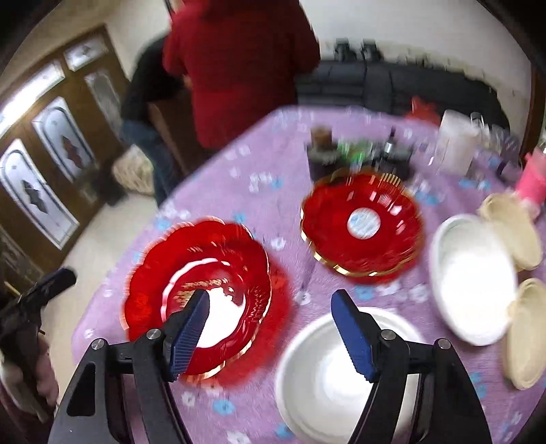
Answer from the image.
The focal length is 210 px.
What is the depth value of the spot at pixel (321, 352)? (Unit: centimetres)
I'd say 16.7 cm.
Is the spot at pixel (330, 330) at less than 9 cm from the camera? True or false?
False
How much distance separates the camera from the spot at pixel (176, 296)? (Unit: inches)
That's 10.0 in.
